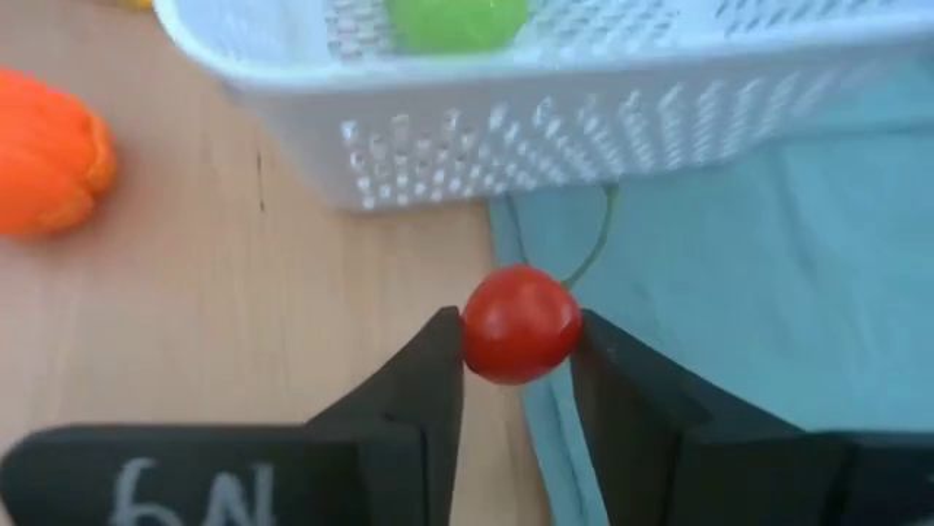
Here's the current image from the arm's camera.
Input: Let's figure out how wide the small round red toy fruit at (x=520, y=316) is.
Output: 1.0 inches
